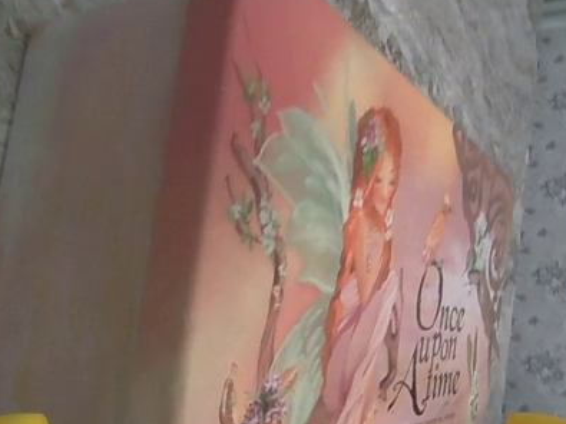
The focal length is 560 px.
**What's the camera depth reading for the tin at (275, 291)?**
0.132 m.

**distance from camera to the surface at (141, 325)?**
0.115 m, roughly.

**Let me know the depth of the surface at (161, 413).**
Roughly 0.108 m from the viewpoint.

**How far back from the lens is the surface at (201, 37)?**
I'd estimate 0.120 m.

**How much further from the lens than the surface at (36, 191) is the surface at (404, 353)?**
by 0.052 m

